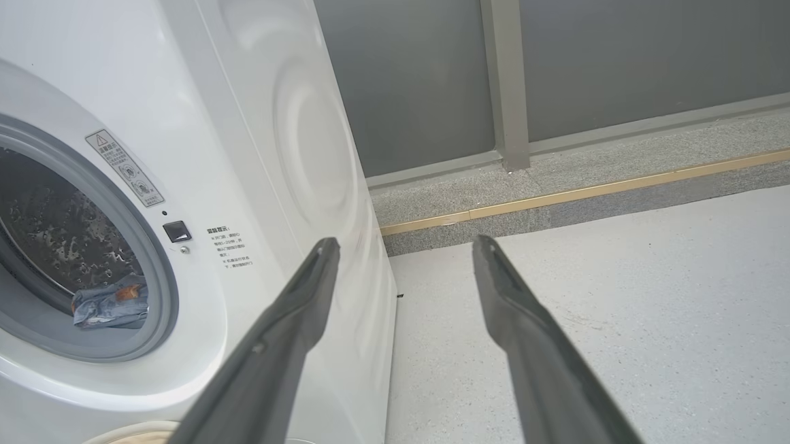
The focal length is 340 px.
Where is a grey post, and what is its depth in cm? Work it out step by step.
Pixel: (509, 47)
Edge pixels: (487, 62), (522, 60)
Span in the image = sqrt((522 - 487)^2 + (62 - 60)^2) = 35 px
Physical span: about 10.4 cm
Distance from the camera = focal length * physical span / span in the image = 340 * 10.4 / 35 = 101.0 cm
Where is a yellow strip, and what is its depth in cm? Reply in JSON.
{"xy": [524, 203], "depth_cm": 98.7}
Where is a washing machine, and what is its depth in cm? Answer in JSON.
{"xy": [167, 173], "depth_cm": 29.6}
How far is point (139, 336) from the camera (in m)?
0.419
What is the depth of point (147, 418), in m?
0.450
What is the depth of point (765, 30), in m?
1.000
